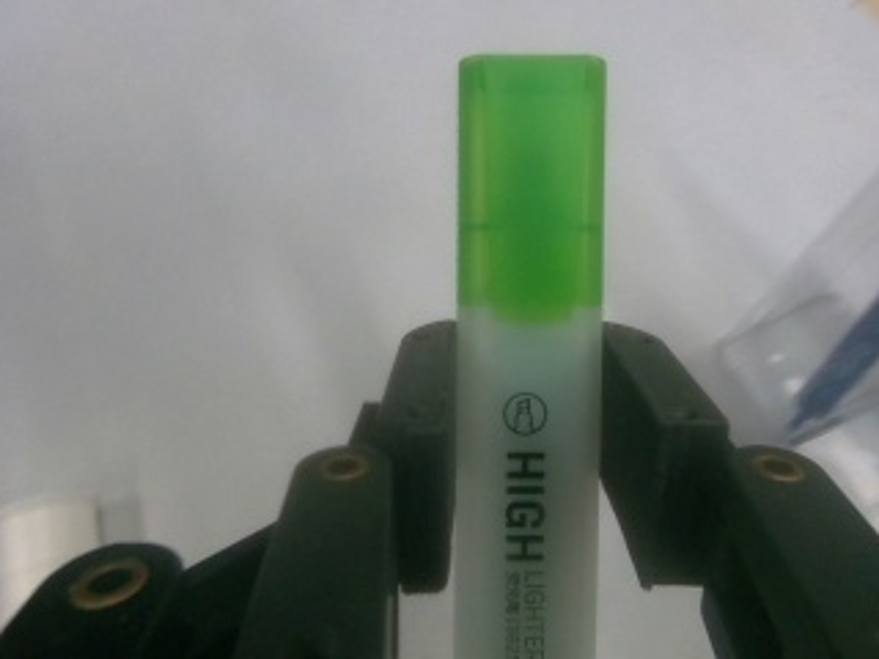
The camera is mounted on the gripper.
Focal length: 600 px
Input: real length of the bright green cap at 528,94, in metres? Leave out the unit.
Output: 0.033
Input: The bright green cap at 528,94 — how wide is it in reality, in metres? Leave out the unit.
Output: 0.018
